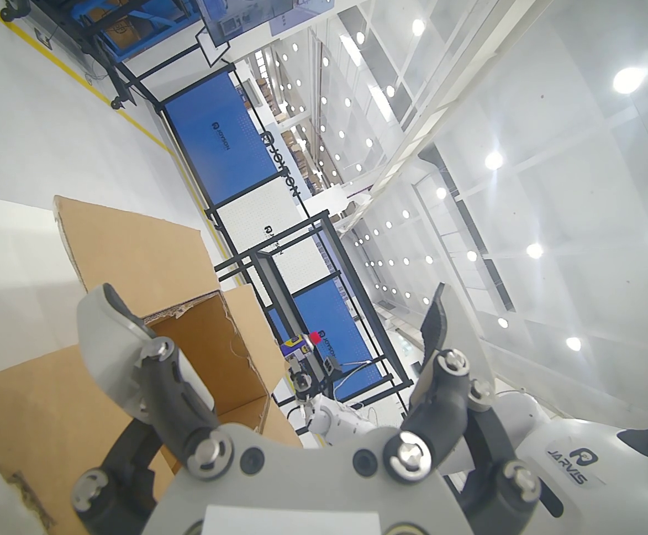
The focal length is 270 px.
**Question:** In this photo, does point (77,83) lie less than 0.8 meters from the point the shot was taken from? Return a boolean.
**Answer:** false

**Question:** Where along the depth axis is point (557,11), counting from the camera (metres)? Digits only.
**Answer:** 3.09

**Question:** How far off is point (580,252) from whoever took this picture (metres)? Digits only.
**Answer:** 4.12

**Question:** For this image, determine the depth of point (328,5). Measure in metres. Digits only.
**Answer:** 2.96

